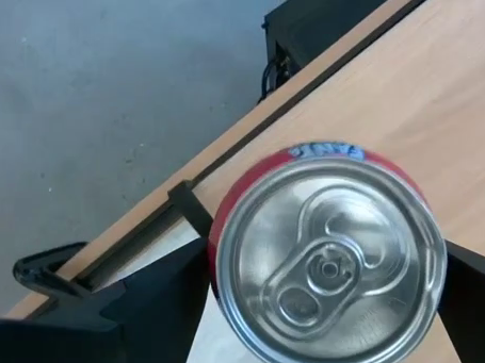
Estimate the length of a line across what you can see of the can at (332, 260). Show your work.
Actual size: about 5.3 cm
Opposite edges: (222, 312), (430, 214)
Apparent size = sqrt((430 - 222)^2 + (312 - 214)^2) = 230 px
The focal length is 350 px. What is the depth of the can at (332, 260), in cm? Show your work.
Distance = focal length * actual size / apparent size = 350 * 5.3 / 230 = 8.1 cm
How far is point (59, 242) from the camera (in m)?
1.181
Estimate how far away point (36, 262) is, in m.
0.341
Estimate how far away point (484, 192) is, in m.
0.202
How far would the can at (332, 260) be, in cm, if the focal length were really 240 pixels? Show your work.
Distance = focal length * actual size / apparent size = 240 * 5.3 / 230 = 5.5 cm
